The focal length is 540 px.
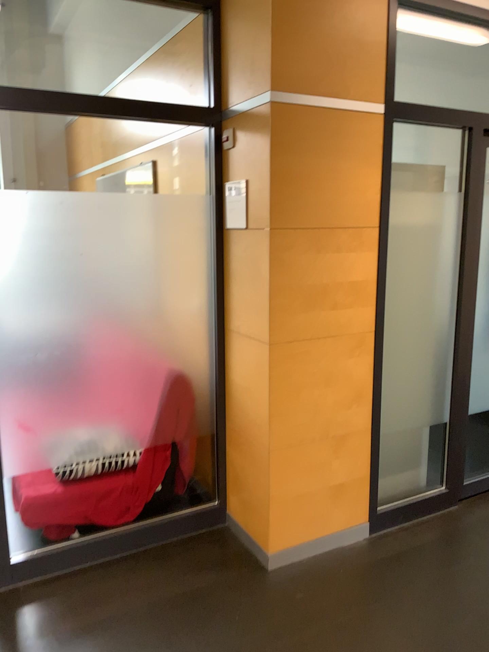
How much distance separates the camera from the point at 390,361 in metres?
2.91

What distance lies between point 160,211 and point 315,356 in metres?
1.00

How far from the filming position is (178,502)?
2918 millimetres

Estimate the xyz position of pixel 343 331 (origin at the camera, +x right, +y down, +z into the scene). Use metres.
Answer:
(0.47, 0.06, 2.55)

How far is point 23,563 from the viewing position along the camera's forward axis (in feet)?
8.05

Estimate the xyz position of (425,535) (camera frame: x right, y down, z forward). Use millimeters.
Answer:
(941, 1118, 2801)

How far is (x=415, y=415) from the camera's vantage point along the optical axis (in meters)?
3.03

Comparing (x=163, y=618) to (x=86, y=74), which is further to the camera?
(x=86, y=74)

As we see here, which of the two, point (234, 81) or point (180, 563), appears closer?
point (234, 81)

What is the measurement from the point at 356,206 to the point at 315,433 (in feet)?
3.52

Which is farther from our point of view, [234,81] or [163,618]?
[234,81]

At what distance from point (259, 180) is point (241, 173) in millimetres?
130

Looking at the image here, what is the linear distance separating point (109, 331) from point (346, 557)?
1569mm

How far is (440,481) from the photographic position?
310cm

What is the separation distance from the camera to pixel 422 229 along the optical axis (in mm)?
2807

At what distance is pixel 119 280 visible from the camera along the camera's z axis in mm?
2506

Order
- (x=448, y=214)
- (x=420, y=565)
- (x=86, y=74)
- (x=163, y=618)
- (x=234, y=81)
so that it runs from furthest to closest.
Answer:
(x=86, y=74) → (x=448, y=214) → (x=420, y=565) → (x=234, y=81) → (x=163, y=618)

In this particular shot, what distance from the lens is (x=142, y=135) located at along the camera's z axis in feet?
12.2

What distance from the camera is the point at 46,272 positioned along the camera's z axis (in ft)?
7.70

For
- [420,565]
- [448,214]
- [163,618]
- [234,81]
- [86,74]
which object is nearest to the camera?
[163,618]

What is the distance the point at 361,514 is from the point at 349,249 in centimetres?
136

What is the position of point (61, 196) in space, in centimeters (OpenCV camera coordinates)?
(-79, -53, 233)

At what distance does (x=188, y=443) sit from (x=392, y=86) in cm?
204
